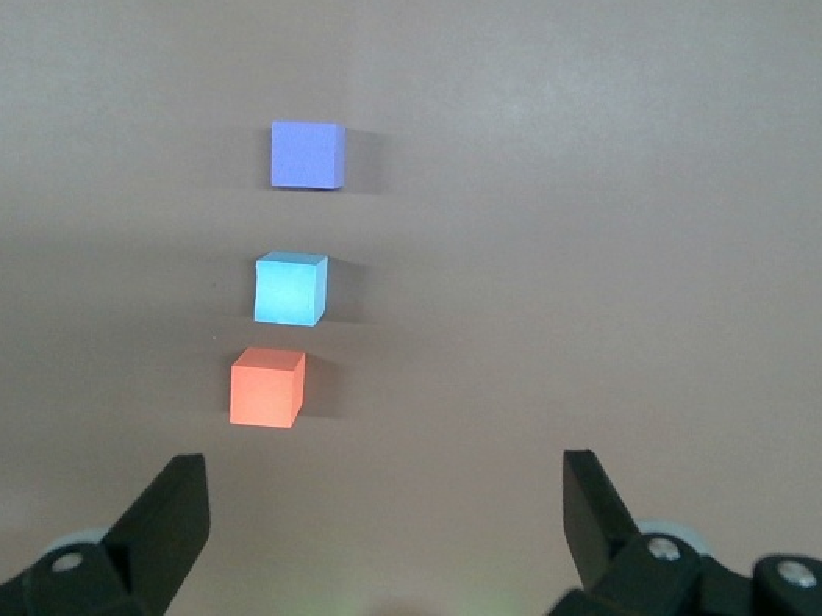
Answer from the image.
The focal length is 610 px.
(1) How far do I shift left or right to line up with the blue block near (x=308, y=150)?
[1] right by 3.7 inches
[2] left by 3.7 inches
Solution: 2
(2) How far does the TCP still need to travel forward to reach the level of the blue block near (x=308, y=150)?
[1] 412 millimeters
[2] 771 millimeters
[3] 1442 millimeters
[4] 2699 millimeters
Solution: 1
